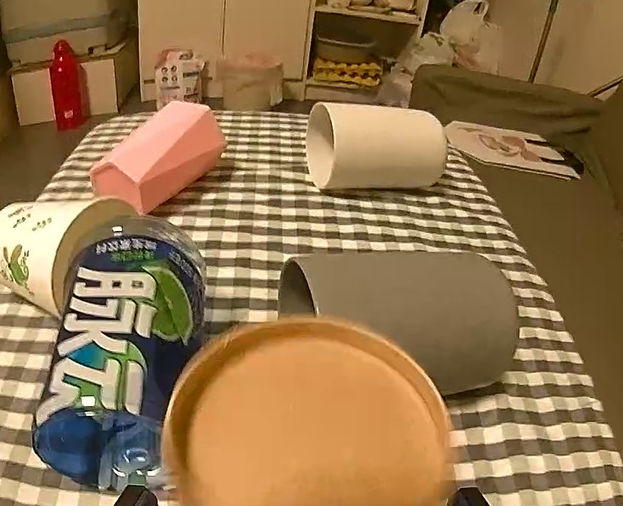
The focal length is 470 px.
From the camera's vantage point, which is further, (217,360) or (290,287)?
(290,287)

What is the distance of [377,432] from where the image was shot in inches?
4.54

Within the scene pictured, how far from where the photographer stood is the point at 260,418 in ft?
0.383

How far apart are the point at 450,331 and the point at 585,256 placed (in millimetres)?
722

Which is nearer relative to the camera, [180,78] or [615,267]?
[615,267]

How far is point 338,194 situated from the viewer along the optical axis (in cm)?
37.3

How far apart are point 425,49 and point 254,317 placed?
77.04 inches

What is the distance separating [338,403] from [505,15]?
2.137m

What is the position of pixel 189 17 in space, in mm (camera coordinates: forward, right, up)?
(1707, -473, 1001)

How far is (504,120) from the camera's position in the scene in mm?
1142

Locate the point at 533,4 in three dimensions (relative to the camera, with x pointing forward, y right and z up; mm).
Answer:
(1535, 862, 1061)

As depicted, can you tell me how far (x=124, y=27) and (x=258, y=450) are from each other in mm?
2099

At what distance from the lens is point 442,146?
1.189ft

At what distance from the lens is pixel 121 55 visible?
1728mm

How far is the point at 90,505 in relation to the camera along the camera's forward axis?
156 mm

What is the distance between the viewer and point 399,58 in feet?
6.775

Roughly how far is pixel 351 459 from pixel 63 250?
162 mm

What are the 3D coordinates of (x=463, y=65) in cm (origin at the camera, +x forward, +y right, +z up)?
(186.3, 64.7, 85.4)

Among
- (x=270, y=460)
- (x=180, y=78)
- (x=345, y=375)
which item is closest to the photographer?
(x=270, y=460)

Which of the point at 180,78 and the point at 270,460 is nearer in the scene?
the point at 270,460

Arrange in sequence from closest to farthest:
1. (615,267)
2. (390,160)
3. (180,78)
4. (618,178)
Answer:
(390,160), (615,267), (618,178), (180,78)

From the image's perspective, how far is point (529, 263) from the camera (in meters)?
0.335
